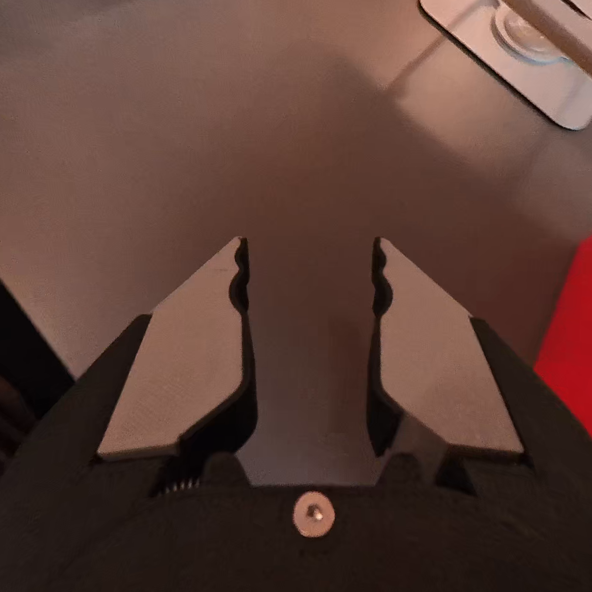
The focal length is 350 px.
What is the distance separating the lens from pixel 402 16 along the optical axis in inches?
13.48

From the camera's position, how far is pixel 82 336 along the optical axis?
0.699 feet

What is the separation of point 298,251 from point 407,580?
0.22 meters

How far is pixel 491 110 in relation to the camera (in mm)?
326

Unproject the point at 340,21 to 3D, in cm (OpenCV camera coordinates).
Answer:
(4.4, -27.1, 32.4)

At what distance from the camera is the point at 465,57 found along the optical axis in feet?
1.12

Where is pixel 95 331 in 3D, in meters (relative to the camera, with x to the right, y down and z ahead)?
(-0.117, 0.019, 0.215)

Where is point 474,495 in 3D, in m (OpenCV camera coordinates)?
(0.029, 0.031, 0.057)

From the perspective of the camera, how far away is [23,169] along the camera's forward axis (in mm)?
233

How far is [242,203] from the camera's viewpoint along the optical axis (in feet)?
0.83

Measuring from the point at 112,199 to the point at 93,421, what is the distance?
0.21 meters

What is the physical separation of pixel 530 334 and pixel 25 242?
355mm

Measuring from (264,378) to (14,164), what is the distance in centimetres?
21.5

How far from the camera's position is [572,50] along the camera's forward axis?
25.1 cm

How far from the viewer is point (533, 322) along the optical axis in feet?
0.88

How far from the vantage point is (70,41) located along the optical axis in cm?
26.6

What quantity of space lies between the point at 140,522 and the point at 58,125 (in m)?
0.28
